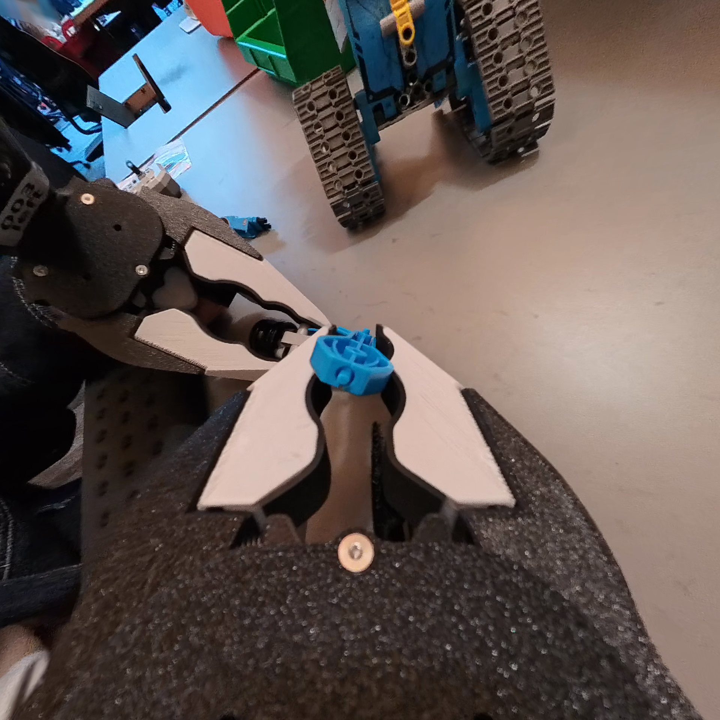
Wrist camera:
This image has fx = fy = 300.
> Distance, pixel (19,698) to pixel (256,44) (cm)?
~68 centimeters.
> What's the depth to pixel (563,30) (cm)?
~26 centimeters.
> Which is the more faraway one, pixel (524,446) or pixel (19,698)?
Pixel (19,698).
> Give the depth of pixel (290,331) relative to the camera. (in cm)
~20 centimeters.
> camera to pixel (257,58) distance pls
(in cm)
~42 centimeters.
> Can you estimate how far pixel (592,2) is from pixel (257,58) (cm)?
~40 centimeters.
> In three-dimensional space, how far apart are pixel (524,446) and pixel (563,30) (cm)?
~39 centimeters.
